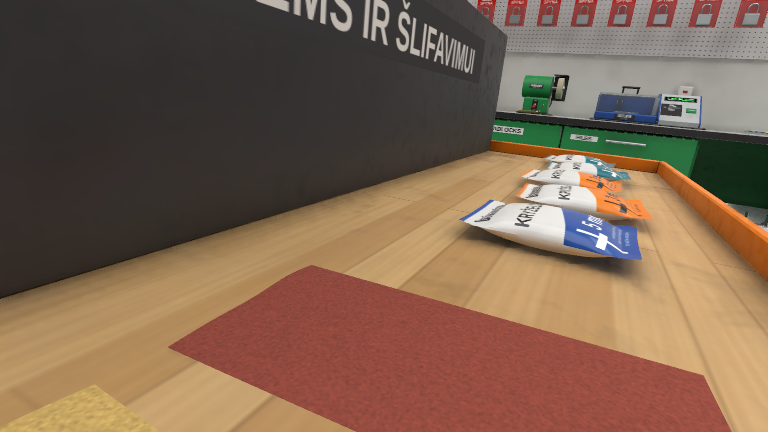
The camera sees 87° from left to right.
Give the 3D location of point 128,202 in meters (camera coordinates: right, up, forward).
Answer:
(-0.163, 0.009, 0.259)

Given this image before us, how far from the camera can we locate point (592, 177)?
2.097 feet

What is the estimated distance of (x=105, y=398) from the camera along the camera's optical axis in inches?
6.00

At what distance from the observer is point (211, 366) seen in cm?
17.5

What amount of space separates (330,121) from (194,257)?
215mm

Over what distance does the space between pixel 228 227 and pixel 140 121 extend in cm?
11.0

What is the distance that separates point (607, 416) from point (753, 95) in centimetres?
303.0

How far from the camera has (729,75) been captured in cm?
233.2

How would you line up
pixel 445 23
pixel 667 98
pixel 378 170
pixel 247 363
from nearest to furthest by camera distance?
pixel 247 363 → pixel 378 170 → pixel 445 23 → pixel 667 98

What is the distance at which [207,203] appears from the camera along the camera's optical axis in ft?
1.029

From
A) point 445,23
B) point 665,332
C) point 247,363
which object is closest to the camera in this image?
point 247,363

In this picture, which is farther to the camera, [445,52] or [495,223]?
[445,52]

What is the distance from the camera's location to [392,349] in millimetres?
197

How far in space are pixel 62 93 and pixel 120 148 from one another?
0.135 feet

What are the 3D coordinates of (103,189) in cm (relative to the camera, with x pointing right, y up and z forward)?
(-16.9, 1.6, 24.4)

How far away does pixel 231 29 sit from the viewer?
301mm

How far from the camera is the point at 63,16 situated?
20.9 centimetres

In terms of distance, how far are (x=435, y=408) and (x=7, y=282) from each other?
226 mm

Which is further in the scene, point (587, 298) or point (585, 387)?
point (587, 298)

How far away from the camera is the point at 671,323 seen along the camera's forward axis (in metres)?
0.249

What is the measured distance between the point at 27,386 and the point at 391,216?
31.0 cm

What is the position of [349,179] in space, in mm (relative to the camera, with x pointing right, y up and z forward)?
(-42, 45, 495)

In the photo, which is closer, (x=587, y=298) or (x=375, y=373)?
(x=375, y=373)
